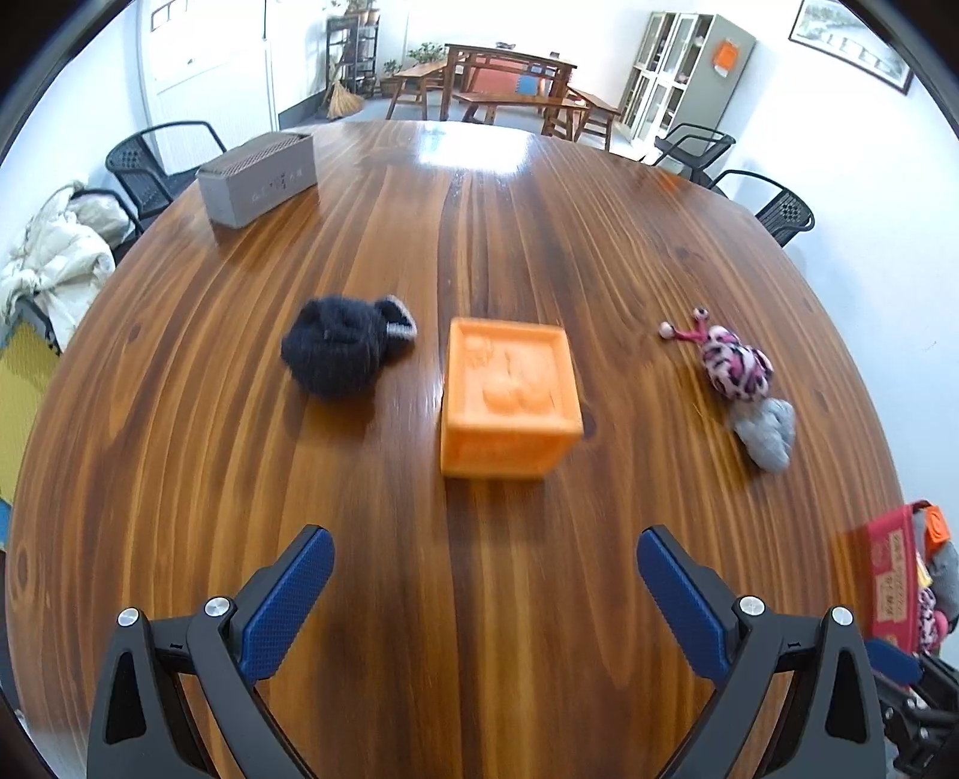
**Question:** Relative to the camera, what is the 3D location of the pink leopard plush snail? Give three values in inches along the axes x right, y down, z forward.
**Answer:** (6.7, -1.6, 8.2)

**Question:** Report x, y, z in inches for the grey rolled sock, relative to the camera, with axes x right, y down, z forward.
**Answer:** (7.3, 0.3, 7.5)

